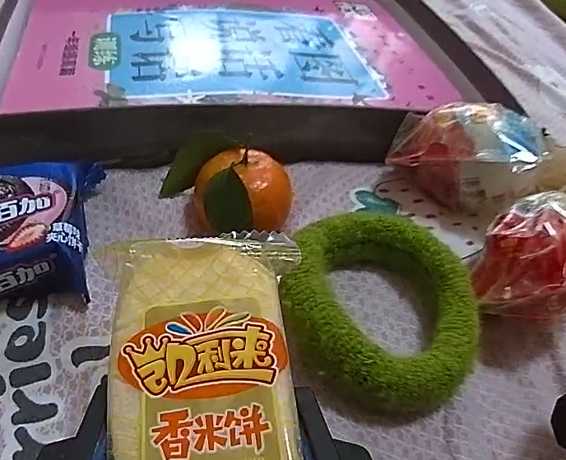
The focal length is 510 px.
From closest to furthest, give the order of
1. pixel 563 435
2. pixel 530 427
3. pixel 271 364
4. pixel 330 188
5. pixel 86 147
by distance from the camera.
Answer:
pixel 271 364 < pixel 563 435 < pixel 530 427 < pixel 86 147 < pixel 330 188

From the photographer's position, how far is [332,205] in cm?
22.3

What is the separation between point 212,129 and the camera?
0.221 m

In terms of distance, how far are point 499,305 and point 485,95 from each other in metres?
0.184

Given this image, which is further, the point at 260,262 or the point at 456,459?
the point at 456,459

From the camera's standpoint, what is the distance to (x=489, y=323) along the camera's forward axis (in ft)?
0.616

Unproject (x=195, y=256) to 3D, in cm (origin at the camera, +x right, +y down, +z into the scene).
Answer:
(-2.1, 0.6, 11.9)

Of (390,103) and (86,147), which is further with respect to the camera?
(390,103)

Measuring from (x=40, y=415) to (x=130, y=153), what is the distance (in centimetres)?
12.3

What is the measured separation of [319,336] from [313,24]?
27.9 cm

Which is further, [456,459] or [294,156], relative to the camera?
[294,156]

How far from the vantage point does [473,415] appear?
156 millimetres

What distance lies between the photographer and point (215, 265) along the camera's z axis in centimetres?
11.8

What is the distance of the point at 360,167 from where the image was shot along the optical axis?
0.250 metres

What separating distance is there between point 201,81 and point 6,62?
115mm

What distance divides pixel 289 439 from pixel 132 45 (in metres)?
0.272

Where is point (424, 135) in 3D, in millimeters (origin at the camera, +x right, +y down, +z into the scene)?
(64, -43, 221)

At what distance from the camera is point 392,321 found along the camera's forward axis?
0.591 feet

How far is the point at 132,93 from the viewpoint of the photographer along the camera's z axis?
0.259 metres

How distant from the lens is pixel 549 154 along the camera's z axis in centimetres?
21.9

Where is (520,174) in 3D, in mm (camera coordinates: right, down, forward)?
(106, -26, 209)

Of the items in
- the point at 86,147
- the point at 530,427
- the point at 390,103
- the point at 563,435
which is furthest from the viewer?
the point at 390,103

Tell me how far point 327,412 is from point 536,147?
0.505 ft
